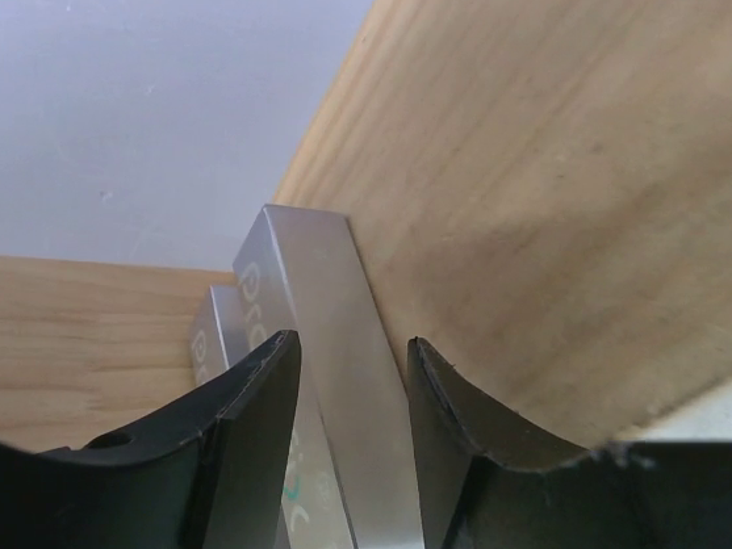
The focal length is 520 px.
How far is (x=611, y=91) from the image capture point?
134 millimetres

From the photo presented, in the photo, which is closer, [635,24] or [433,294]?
[635,24]

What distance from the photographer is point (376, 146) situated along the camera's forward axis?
0.218 m

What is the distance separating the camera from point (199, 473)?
0.219 feet

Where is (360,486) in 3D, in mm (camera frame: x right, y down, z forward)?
(-2, 67, 161)

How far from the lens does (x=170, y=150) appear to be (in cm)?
38.9

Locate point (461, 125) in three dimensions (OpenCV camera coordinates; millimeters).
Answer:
(33, -51, 178)

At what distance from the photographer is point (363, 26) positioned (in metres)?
0.233

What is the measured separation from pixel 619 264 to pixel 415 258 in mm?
78

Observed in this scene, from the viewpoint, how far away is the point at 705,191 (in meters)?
0.114

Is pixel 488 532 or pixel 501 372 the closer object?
pixel 488 532

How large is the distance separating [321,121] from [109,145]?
19.2 cm

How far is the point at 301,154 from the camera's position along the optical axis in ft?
0.894

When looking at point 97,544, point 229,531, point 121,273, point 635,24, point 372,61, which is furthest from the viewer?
point 121,273

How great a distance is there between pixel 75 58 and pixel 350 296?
28.1 centimetres

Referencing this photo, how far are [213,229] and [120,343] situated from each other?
6.48 inches

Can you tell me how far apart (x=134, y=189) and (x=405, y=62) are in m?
0.254

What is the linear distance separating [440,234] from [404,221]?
0.022 m

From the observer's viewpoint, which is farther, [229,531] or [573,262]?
[573,262]

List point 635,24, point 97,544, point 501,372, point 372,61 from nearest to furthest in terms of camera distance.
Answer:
point 97,544 → point 635,24 → point 501,372 → point 372,61

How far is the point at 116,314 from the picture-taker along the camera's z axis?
0.911ft

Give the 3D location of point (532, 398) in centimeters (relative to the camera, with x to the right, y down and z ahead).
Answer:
(4.8, 3.6, 14.7)

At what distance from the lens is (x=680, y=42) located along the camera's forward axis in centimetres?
12.1
